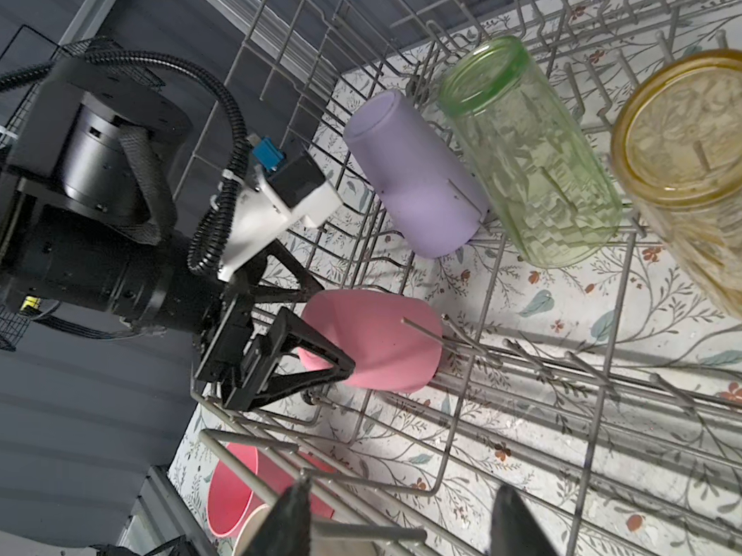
Question: What is the lateral distance, with direction, from the gripper tips to the lilac cup at (435, 201)? (in inches) Round it.
Answer: right 1

Question: How far in front of the tool tip does the lilac cup at (435, 201) sit along the gripper's pointing direction, ignoring sideways offset? (in inches) Round it.
Answer: 12

Question: Must the jaws be moved left so they line up with the pink cup at (355, 316)? (yes/no)
Answer: yes

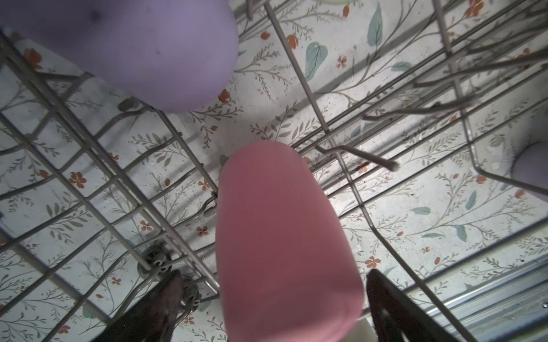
Question: What is the lateral distance, with direction, from the gripper tips to the dish rack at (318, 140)? (in inches) Round it.
Answer: right 2

Question: How far in front of the tool tip does the dish rack sit along the gripper's pointing direction, ignoring sideways offset? (in inches) Round it.
Answer: 5

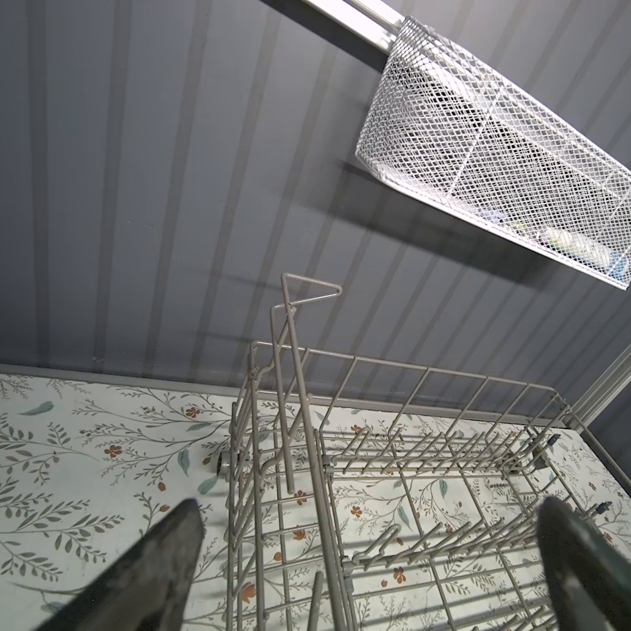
Question: How far in front of the tool tip does the dish rack at (384, 566) sit along the gripper's pointing direction, ignoring sideways offset? (in inches) Round it.
Answer: 7

